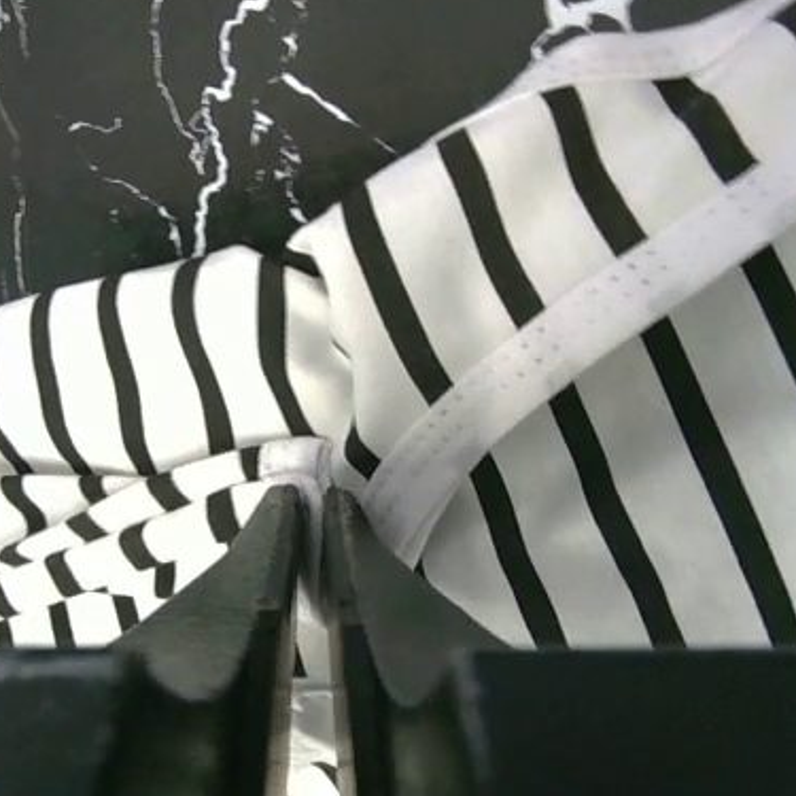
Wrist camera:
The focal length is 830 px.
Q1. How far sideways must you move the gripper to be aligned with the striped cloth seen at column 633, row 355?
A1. 2.1 in to the right

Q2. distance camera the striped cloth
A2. 5.5 in

